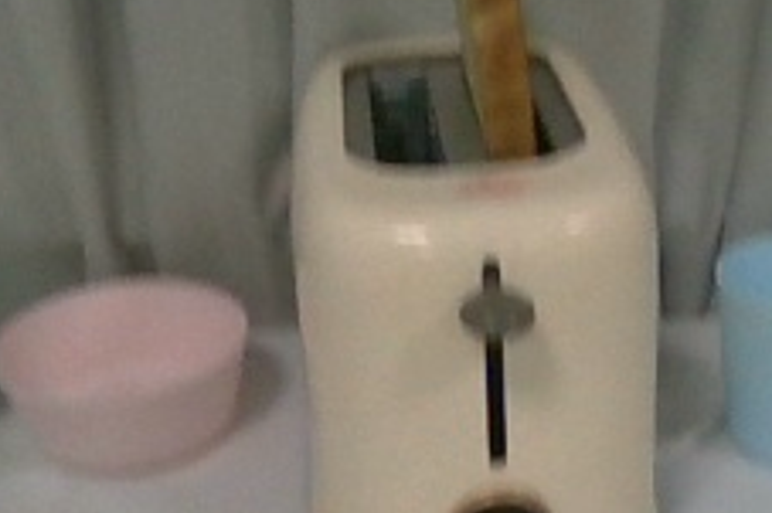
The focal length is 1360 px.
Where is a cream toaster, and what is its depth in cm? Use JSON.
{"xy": [471, 287], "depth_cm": 44.6}
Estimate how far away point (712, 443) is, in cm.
61.7
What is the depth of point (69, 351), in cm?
65.9
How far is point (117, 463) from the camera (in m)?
0.60
